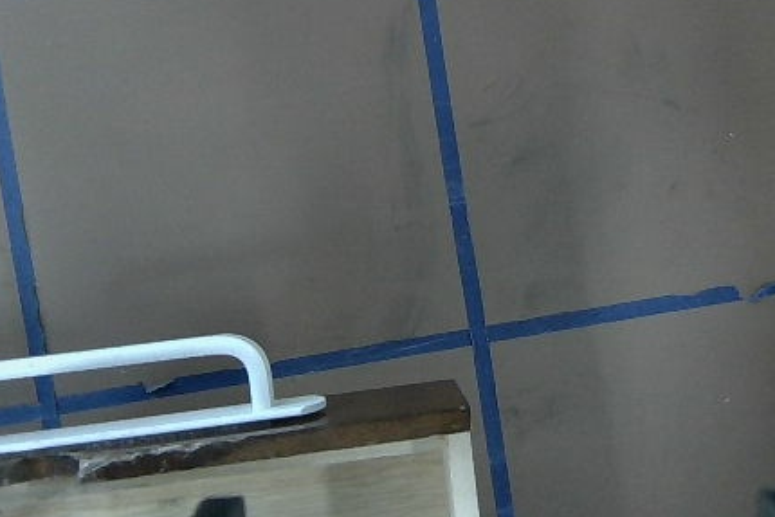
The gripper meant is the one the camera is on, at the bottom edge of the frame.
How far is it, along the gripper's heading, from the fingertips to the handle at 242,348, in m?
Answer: Around 0.168 m forward.
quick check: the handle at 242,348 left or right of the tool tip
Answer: It's left for the handle at 242,348.
